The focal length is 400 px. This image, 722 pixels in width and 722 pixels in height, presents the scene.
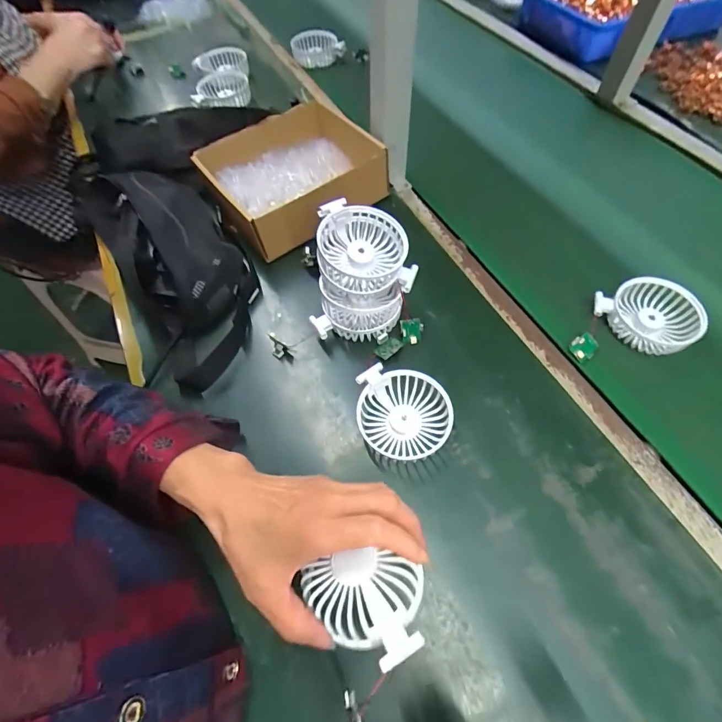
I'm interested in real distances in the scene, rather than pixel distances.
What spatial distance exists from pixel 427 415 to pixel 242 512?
0.20m

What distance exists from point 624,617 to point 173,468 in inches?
14.49

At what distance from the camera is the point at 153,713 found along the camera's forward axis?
0.23m

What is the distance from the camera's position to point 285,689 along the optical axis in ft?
1.02

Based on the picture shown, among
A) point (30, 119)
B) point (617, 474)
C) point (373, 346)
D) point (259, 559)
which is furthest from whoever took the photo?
point (30, 119)

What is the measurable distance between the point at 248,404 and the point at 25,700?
0.27 metres

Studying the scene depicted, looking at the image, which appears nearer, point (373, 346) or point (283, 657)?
point (283, 657)

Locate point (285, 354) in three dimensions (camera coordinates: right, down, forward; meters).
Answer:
(-0.086, -0.007, 0.452)

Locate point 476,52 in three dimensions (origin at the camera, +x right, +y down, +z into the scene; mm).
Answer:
(199, -533, 685)

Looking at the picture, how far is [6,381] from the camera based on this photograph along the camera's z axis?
28.9 cm

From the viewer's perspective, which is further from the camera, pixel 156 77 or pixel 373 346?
pixel 156 77

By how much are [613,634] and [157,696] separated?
322 mm

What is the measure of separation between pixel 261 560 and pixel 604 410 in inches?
13.92

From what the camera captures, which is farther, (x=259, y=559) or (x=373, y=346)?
(x=373, y=346)

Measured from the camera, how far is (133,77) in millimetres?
850

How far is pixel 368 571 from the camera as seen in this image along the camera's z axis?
0.27 m

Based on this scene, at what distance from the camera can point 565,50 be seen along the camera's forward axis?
0.75m

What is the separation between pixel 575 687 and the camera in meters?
0.29

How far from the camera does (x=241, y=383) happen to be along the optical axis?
44.1 centimetres

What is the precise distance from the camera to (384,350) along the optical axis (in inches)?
17.22

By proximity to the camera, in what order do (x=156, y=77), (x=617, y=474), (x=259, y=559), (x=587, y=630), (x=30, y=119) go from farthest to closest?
(x=156, y=77), (x=30, y=119), (x=617, y=474), (x=587, y=630), (x=259, y=559)

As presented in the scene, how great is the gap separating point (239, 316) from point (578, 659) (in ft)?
1.50

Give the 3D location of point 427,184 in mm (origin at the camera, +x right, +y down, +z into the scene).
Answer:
(175, -461, 1037)
